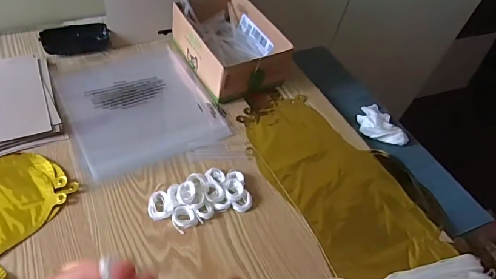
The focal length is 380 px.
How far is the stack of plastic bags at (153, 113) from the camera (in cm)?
57.5
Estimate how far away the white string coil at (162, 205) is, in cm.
46.0
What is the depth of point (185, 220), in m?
0.445
